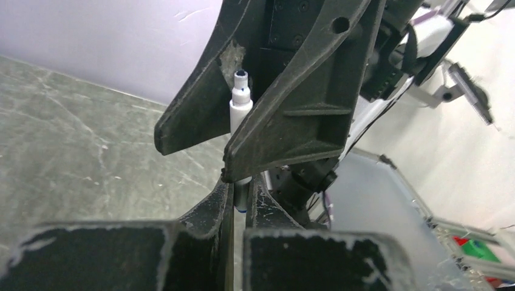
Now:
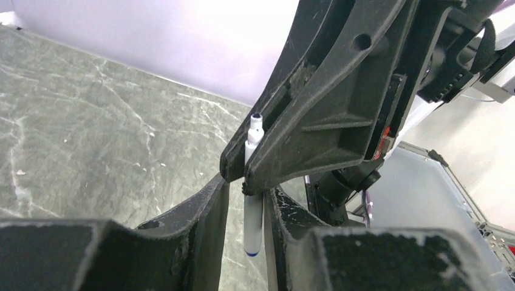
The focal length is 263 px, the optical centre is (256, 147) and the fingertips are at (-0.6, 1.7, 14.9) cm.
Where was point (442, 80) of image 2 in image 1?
[378, 79]
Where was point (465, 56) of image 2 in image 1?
[395, 59]
